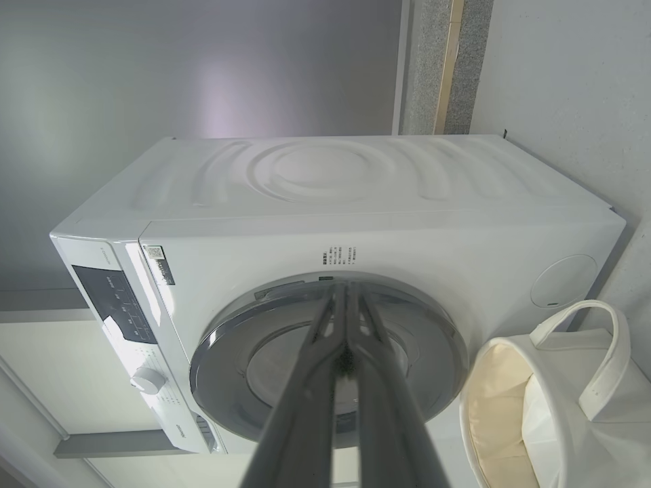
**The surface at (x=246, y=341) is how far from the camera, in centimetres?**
Around 53.2 centimetres

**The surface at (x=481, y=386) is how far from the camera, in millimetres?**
Around 629 millimetres

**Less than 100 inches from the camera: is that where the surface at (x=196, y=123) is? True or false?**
True

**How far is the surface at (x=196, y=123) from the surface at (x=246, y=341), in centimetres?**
Around 100.1 centimetres

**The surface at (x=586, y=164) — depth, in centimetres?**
Around 55.8 centimetres

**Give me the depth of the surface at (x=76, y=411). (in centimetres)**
Around 167.1 centimetres

